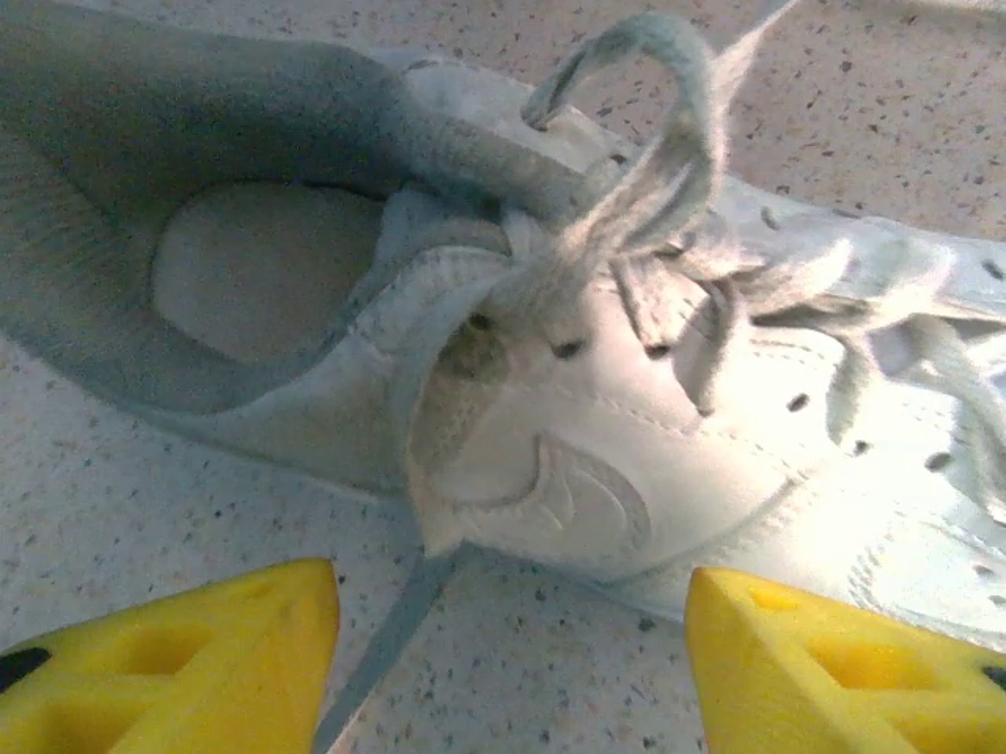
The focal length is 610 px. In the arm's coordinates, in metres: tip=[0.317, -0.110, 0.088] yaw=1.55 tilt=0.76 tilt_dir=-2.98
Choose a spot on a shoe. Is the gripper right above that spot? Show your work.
Shoe: at (631, 368)
Where the gripper would land: (562, 576)
Offset right in the image ~ 0.019 m
Offset up in the image ~ 0.031 m
Image right, in the arm's axes = (cos(yaw), sin(yaw)) = (cos(1.55), sin(1.55)) = (0.021, 1.000)
Image up, in the arm's axes = (-sin(yaw), cos(yaw)) = (-1.000, 0.021)
Move = offset right * image right + offset up * image up = 0.019 * (0.021, 1.000) + 0.031 * (-1.000, 0.021) = (-0.031, 0.020) m
Target = tip + move = (0.317, -0.110) + (-0.031, 0.020) = (0.286, -0.090) m
Length of the move = sqrt((-0.031)**2 + 0.020**2) = 0.037 m
Lined up (within 0.02 m)? 0.037 >= 0.02, so no
